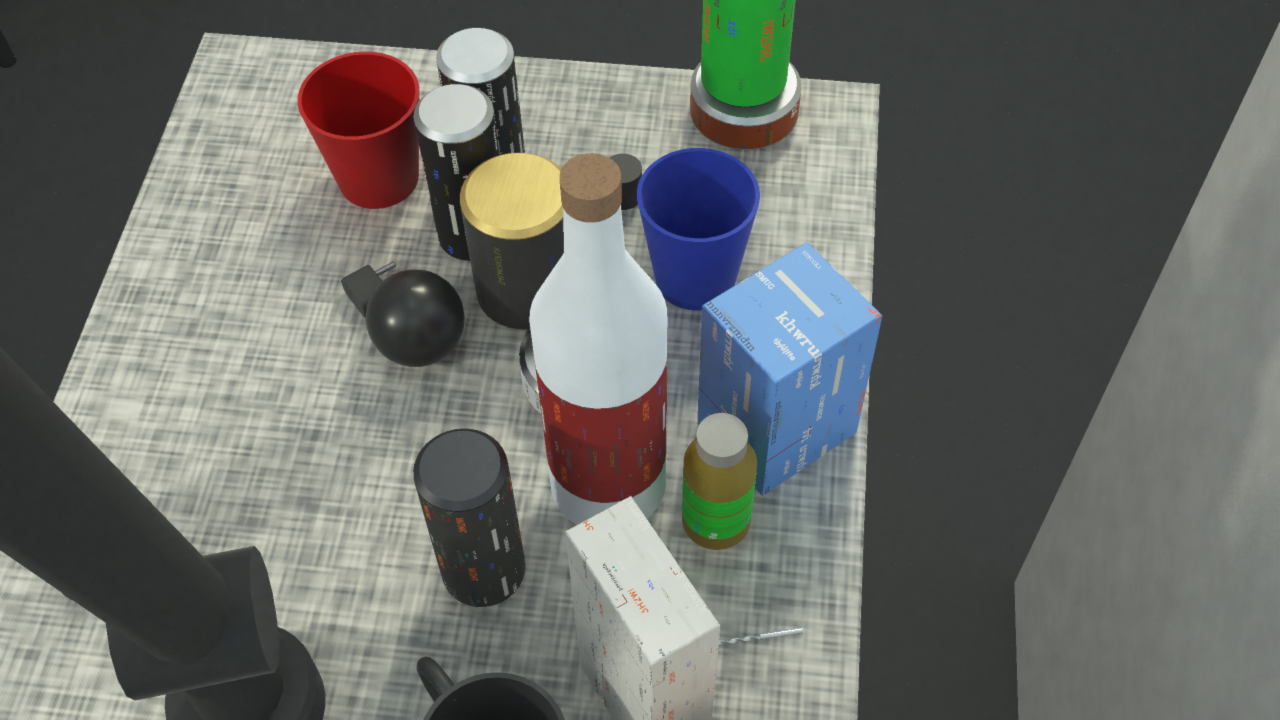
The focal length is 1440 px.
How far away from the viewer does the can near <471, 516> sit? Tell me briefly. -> I'd say 79.7cm.
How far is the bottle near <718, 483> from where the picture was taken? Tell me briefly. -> The camera is 85.4cm from the bottle near <718, 483>.
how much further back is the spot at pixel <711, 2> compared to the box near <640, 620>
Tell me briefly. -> It's 31.7cm farther away.
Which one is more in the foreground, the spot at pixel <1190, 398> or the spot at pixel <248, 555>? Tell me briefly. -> The spot at pixel <248, 555> is the nearer one.
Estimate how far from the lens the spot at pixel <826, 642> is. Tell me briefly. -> It's roughly 88.3cm from the lens.
